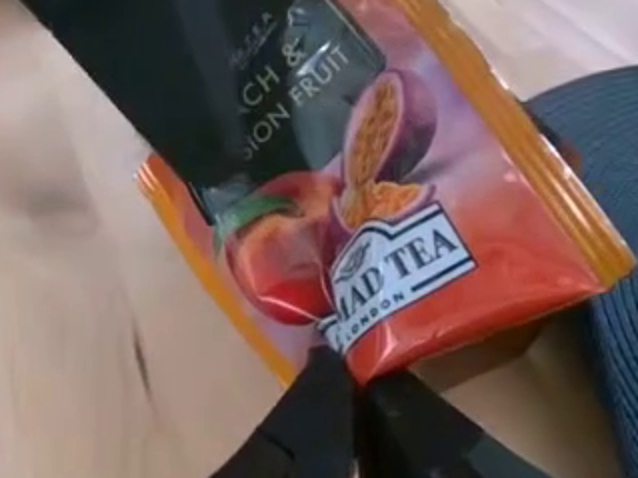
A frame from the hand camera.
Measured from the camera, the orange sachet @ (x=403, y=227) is 4 in away.
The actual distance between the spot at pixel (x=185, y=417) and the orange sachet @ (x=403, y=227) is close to 6 in.
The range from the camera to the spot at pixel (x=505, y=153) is 4 in.
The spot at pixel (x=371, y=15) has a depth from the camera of 4 in.
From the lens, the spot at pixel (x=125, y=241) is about 10 in away.
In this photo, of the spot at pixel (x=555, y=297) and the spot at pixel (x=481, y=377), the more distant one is the spot at pixel (x=481, y=377).
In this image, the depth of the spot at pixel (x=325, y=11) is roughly 4 in.
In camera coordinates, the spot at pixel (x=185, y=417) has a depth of 8 in.
